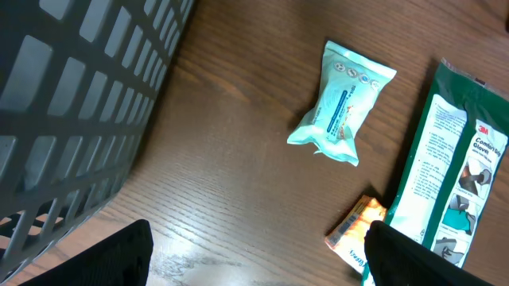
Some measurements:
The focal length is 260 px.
- If the grey basket at [87, 50] stays put, which way does the teal packet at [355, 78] go to reach it, right or left?
- left
- When the grey basket at [87, 50] is the comparison point, does the teal packet sit closer to the camera or farther from it?
- farther
- Which vertical direction in the image takes the gripper away from the teal packet, down or up?
- down
